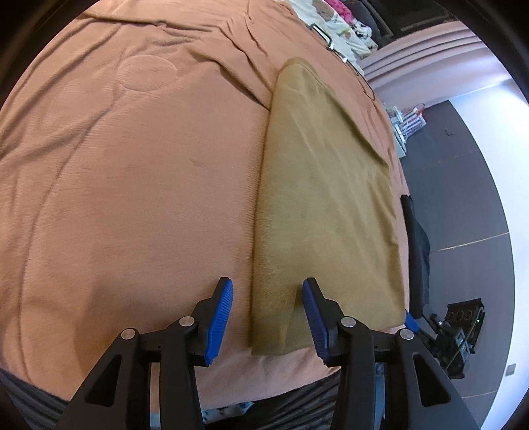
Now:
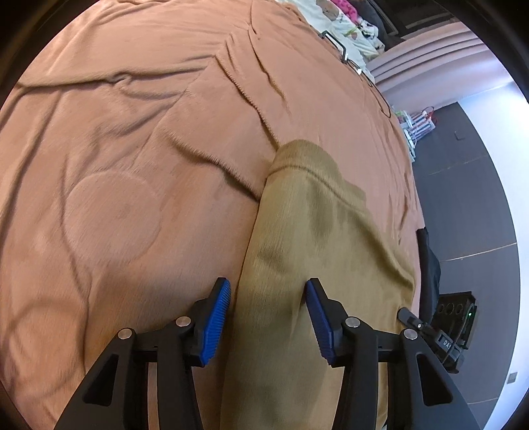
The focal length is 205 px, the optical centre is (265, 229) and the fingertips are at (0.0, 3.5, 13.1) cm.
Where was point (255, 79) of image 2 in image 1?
[245, 41]
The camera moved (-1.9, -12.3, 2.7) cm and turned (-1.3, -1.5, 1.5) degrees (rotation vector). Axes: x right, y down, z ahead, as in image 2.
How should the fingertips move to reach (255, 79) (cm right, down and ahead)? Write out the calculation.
Same point in image 1: (245, 41)
Lens distortion: too large to triangulate
Estimated depth: about 16.9 cm
Right of the camera: about -1.1 cm
Down from the camera: about -15.4 cm
Offset = (right, down, depth) - fingertips = (-1.1, -15.4, 16.9) - (0.0, 3.5, 13.1) = (-1.1, -18.9, 3.8) cm
Is that point where the fingertips would close? no
